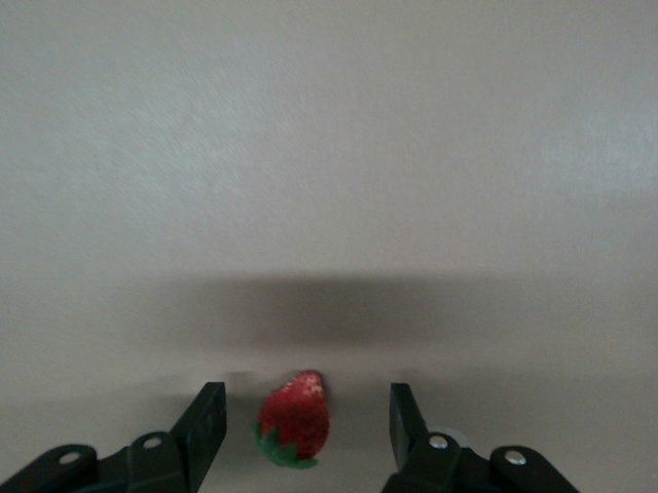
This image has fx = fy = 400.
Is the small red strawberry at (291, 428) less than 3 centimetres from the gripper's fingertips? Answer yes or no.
yes
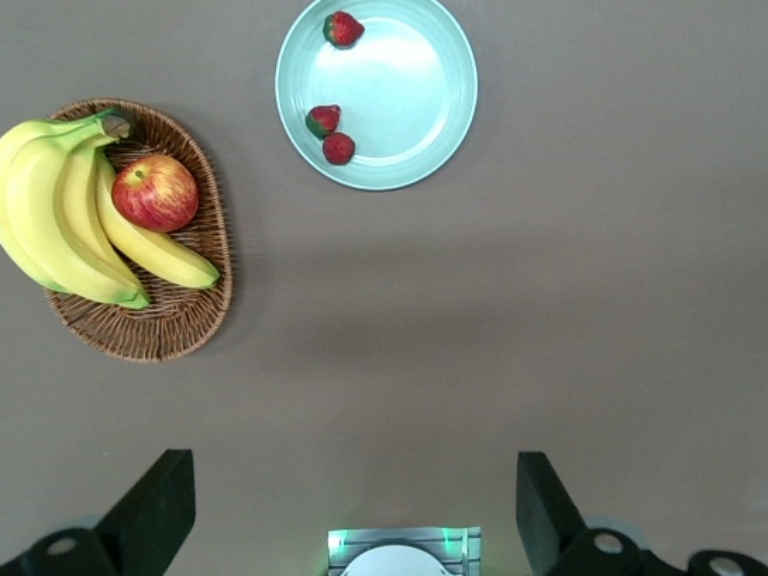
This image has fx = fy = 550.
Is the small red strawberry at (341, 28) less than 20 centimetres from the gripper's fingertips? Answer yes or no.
no
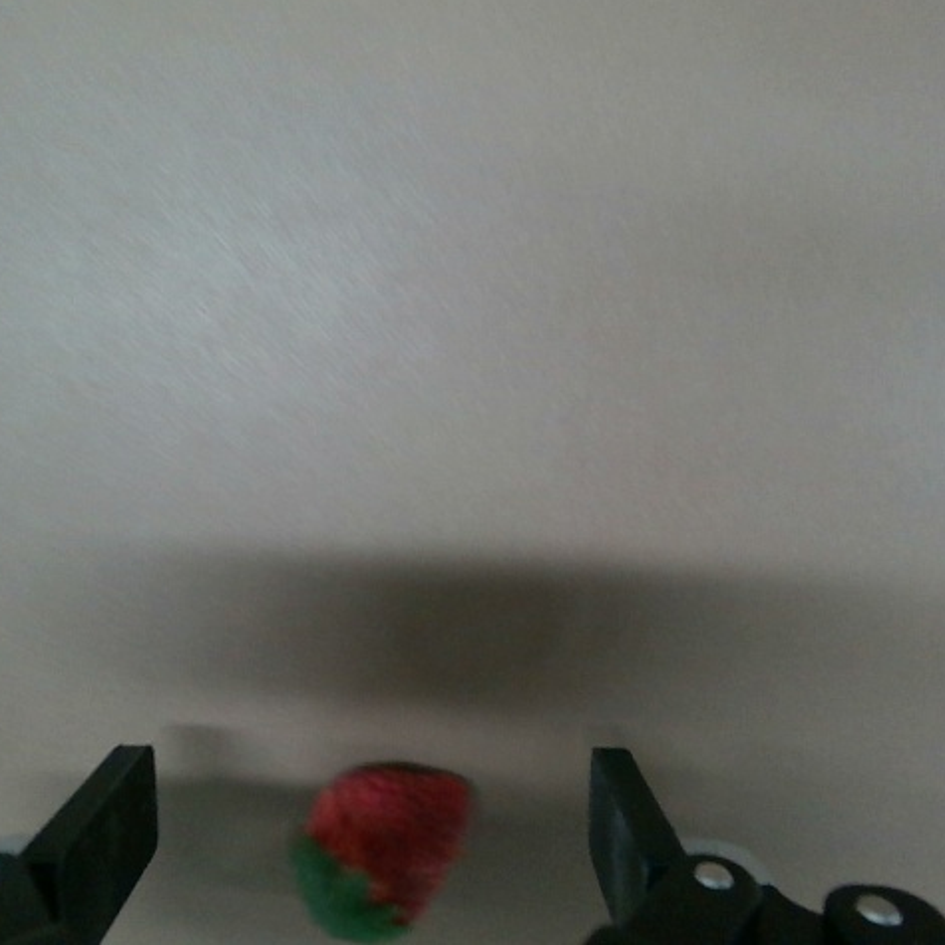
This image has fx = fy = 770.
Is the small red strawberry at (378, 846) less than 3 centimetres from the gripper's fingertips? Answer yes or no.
yes
